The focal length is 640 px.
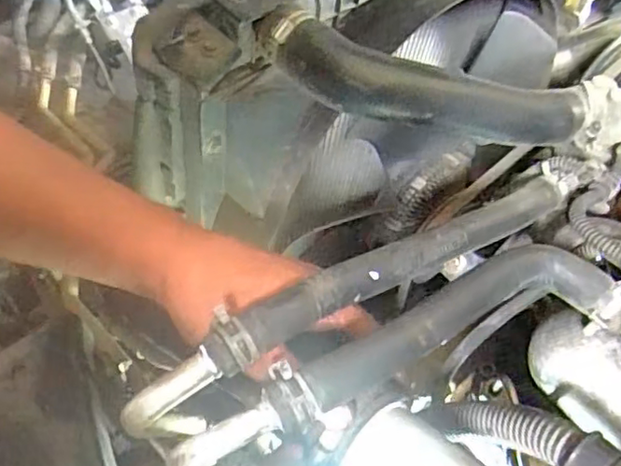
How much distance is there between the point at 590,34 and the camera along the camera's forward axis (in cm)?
84.2

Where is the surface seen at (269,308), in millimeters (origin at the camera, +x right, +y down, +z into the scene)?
(-22, 40, 341)

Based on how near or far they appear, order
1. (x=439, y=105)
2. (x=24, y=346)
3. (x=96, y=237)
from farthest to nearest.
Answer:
(x=439, y=105)
(x=24, y=346)
(x=96, y=237)

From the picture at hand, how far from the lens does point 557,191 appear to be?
456mm

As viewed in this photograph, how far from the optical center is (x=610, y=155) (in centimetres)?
52.7

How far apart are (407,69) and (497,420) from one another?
26.3cm

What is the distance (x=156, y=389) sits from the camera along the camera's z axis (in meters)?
0.32

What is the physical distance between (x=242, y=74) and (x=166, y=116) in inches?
3.00

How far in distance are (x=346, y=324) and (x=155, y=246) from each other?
12.1 cm

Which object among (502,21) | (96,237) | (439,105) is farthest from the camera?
(502,21)

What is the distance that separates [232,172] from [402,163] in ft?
0.65

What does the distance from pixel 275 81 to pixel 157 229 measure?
21.1 centimetres

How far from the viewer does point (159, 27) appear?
20.24 inches

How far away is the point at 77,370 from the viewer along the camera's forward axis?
0.39 m

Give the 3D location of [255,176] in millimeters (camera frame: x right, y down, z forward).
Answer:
(-49, -50, 563)

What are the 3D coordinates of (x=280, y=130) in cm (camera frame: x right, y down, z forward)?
(-2.5, -8.6, 53.3)

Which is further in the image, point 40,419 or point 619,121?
point 619,121

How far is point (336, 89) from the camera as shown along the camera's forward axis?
1.617 feet

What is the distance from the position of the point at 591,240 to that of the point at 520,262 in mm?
65

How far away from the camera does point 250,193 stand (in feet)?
1.89

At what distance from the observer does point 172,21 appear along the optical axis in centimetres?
51.5

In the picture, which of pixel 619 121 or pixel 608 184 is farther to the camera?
pixel 619 121

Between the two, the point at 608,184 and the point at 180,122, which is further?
the point at 180,122
